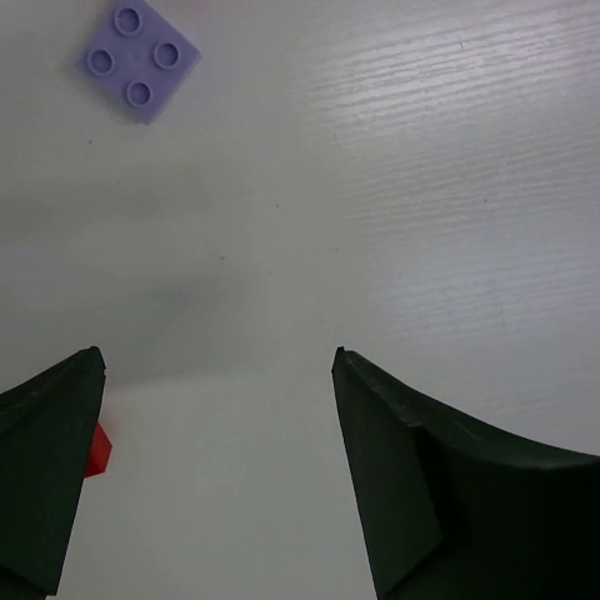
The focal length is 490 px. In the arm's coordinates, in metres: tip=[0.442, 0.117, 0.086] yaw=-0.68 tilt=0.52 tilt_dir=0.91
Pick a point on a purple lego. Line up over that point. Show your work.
Purple lego: pixel (138, 56)
Where the gripper would land: (224, 283)
Gap right in the image ≈ -0.028 m
Gap up in the image ≈ 0.090 m
Image right, in the arm's axes = (cos(yaw), sin(yaw)) = (cos(-0.68), sin(-0.68)) = (0.778, -0.629)
Image up, in the arm's axes = (-sin(yaw), cos(yaw)) = (0.629, 0.778)
Move = gap right × image right + gap up × image up = -0.028 × (0.778, -0.629) + 0.090 × (0.629, 0.778) = (0.035, 0.088) m
New position = tip + move = (0.442, 0.117) + (0.035, 0.088) = (0.477, 0.205) m
Length of the move = √(0.035² + 0.088²) = 0.095 m
Lined up before the move (within 0.02 m)? 0.095 ≥ 0.02, so no
